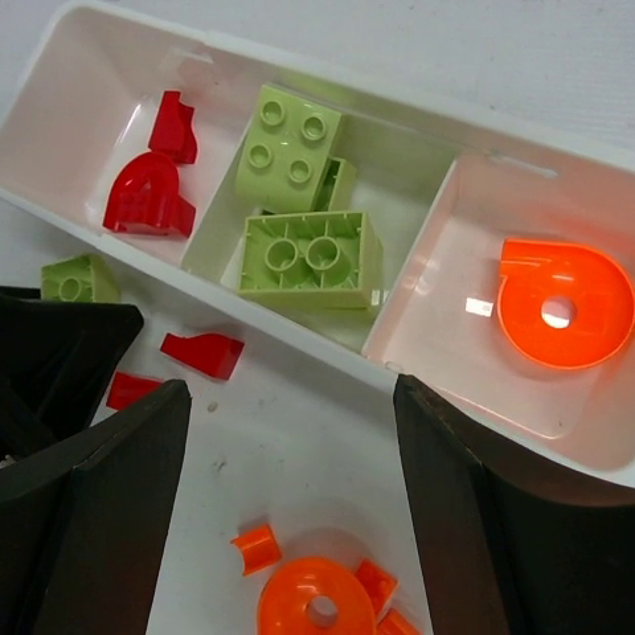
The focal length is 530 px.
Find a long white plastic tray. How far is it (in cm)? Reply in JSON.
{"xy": [458, 177], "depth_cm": 20.3}
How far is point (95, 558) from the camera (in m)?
0.085
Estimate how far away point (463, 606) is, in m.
0.085
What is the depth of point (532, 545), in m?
0.058
